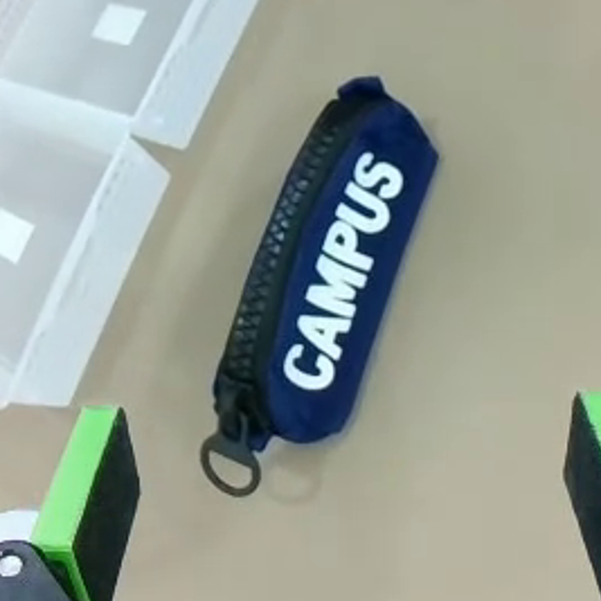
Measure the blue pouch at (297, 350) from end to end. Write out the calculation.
True size ≈ 24.9 cm
Endpoints: (249, 494), (385, 93)
Size in pixels = sqrt((385 - 249)^2 + (494 - 93)^2) = 423 px
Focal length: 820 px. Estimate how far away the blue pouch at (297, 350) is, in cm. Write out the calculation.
Depth = focal length * true size / size in pixels = 820 * 24.9 / 423 = 48.3 cm
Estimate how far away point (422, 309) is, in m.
0.498
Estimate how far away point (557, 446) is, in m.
0.437
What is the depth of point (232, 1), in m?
0.609
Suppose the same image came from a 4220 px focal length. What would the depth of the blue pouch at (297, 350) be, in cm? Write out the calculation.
Depth = focal length * true size / size in pixels = 4220 * 24.9 / 423 = 248.4 cm
